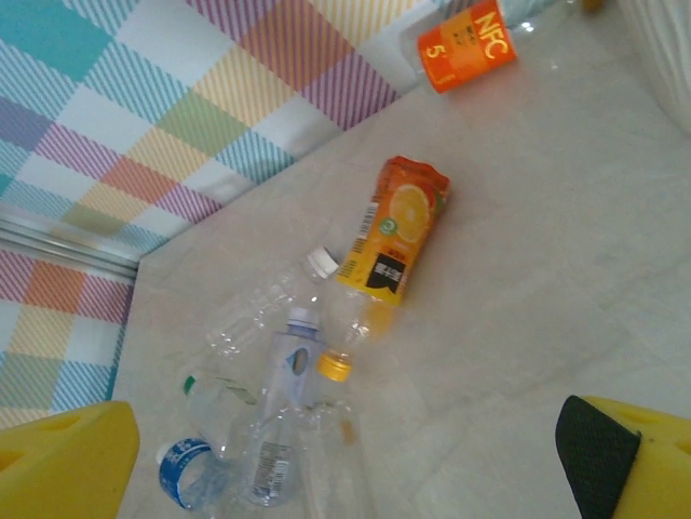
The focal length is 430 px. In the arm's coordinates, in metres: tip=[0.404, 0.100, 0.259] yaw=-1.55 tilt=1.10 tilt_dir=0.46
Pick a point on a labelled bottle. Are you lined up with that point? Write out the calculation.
Labelled bottle: pixel (492, 32)
Going straight down, the gripper lands at: (603, 458)
Offset right in the image ≈ 0.014 m (as if seen from straight overhead; perspective puts the point's pixel left of the landing spot)
Offset up in the image ≈ 0.327 m
Image right, in the arm's axes = (cos(yaw), sin(yaw)) = (cos(-1.55), sin(-1.55)) = (0.021, -1.000)
Image up, in the arm's axes = (-sin(yaw), cos(yaw)) = (1.000, 0.021)
Move = offset right × image right + offset up × image up = 0.014 × (0.021, -1.000) + 0.327 × (1.000, 0.021) = (0.327, -0.007) m
New position = tip + move = (0.404, 0.100) + (0.327, -0.007) = (0.731, 0.093) m
Length of the move = √(0.327² + (-0.007)²) = 0.327 m
Lined up (within 0.02 m)? 0.327 ≥ 0.02, so no
